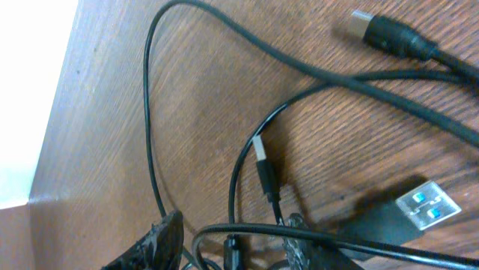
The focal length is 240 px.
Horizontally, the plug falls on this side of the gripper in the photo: right
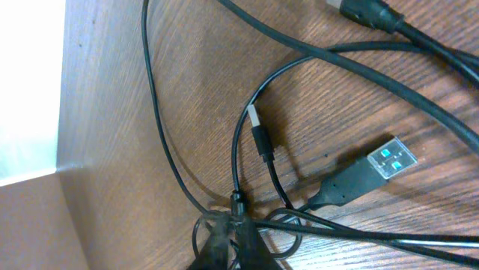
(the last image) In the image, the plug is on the right.
